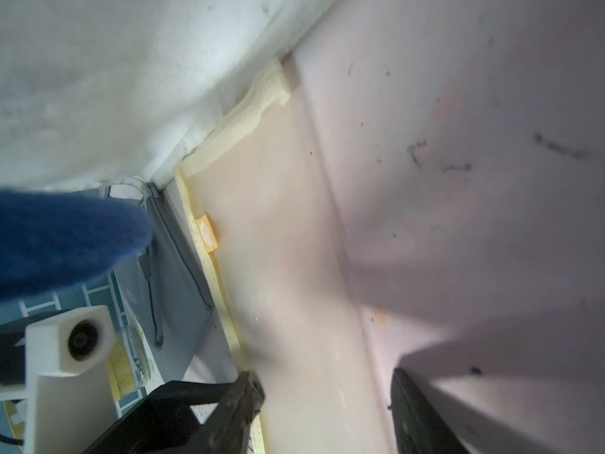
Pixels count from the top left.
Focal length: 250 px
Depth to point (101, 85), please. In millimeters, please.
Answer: 81 mm
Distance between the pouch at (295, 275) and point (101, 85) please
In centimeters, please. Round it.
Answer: 9 cm
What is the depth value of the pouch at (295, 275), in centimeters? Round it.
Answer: 12 cm
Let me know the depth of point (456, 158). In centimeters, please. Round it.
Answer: 7 cm
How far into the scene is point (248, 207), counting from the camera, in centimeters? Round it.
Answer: 13 cm
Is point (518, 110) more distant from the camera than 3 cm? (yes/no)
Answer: yes
